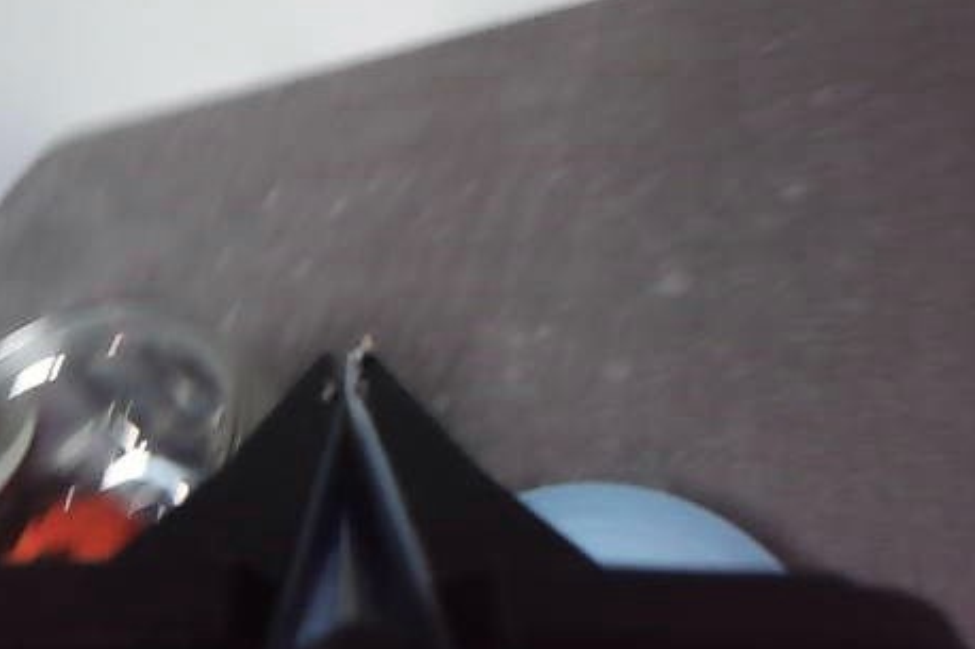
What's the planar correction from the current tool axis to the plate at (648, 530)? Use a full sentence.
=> Aligning the claw with the plate at (648, 530) in the gripper's own frame takes 12.9 cm right and 21.1 cm down.
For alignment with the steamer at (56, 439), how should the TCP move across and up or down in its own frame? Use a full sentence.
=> The alignment correction needed for the steamer at (56, 439) in the end effector's frame is 15.6 cm left and 24.1 cm down.
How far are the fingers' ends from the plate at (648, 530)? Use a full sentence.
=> The gap from the gripper tips to the plate at (648, 530) is around 32.8 cm.
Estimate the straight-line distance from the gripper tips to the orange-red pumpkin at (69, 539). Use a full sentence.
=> Right now, the orange-red pumpkin at (69, 539) is 35.5 cm from the gripper tips.
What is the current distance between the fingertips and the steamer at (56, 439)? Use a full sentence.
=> Distance from the claw tips to the steamer at (56, 439) is estimated at 43.2 cm.
